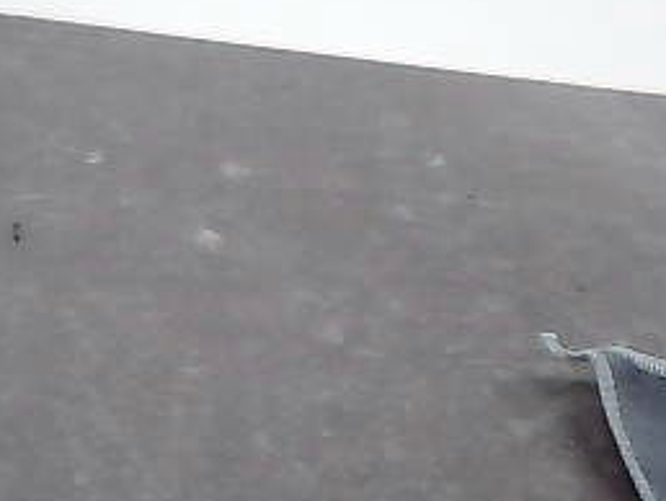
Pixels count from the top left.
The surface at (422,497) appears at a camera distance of 35.6 cm.
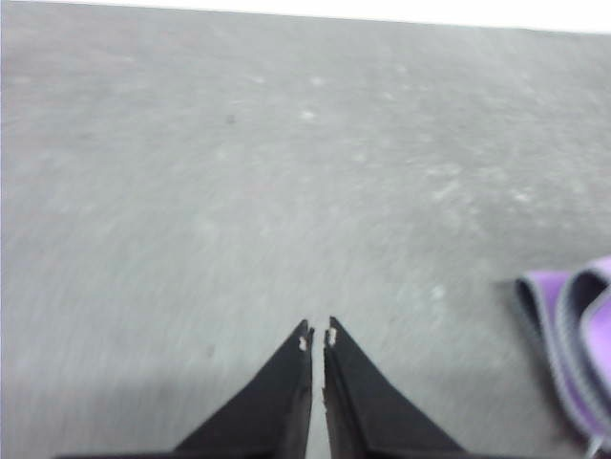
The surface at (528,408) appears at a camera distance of 24.4 cm.
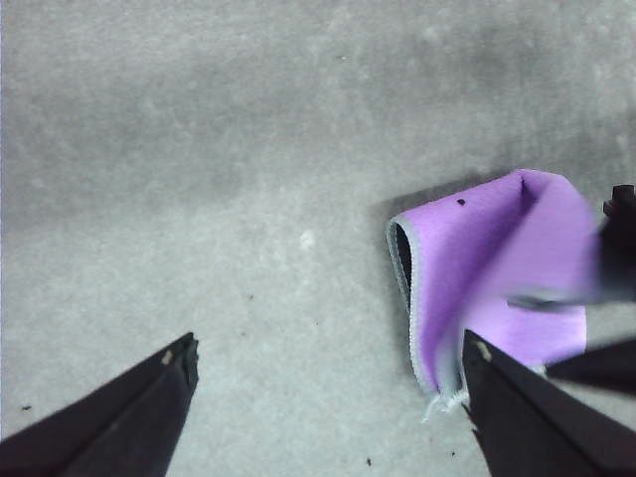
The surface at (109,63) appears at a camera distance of 21.6 cm.
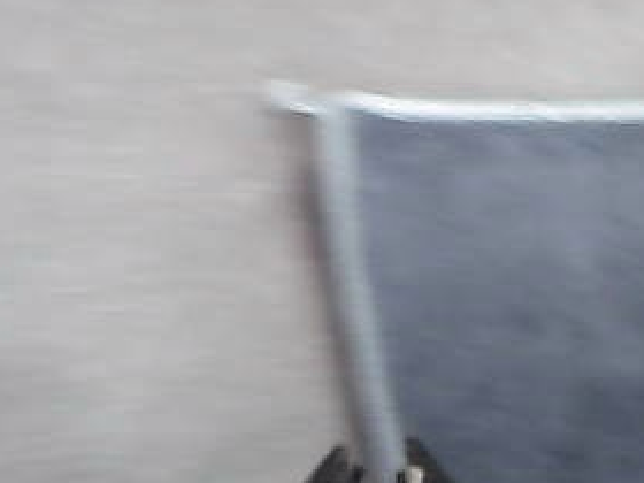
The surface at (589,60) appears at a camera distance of 42.8 cm.
